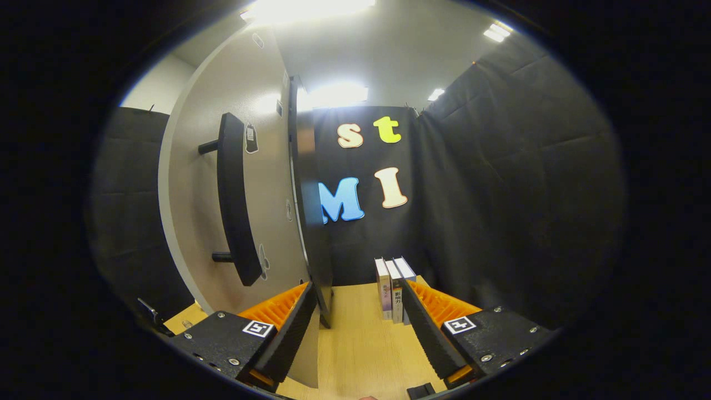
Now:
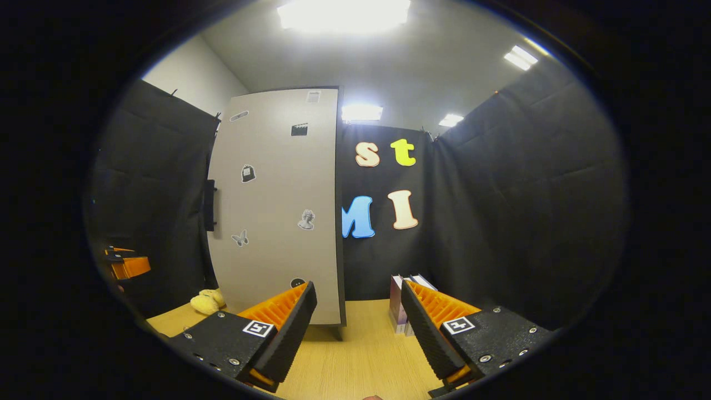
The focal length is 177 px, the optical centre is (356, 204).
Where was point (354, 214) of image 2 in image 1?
[341, 196]
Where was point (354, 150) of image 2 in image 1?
[336, 133]
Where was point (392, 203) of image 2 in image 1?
[380, 181]
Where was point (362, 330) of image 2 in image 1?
[350, 317]
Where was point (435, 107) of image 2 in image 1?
[418, 83]
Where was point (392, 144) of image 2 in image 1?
[375, 123]
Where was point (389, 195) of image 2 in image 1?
[375, 174]
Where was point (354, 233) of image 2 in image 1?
[343, 216]
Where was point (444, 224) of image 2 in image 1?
[434, 200]
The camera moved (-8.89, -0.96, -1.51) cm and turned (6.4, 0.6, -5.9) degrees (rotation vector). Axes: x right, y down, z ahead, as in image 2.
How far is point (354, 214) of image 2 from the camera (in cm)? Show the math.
In image 1: (341, 196)
Lens distortion: small
With the camera's turn undone = (341, 196) rotated by (-6.4, -0.6, 5.9) degrees = (339, 214)
Parallax in x = 339 − 354 = -15 px
Pixels from centre = 339 − 356 = -17 px
Depth = (focal length × move right − pixels from centre × move ahead) / parallax = (177 × (-8.89) − (-17) × (-1.51)) / (-15) = (-1573.53 − 25.67) / (-15) = -1599.2 / (-15) = 106.6 cm
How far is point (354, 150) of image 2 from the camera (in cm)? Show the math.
In image 1: (336, 133)
Lens distortion: too large to triangulate
Depth ≈ 118.6 cm
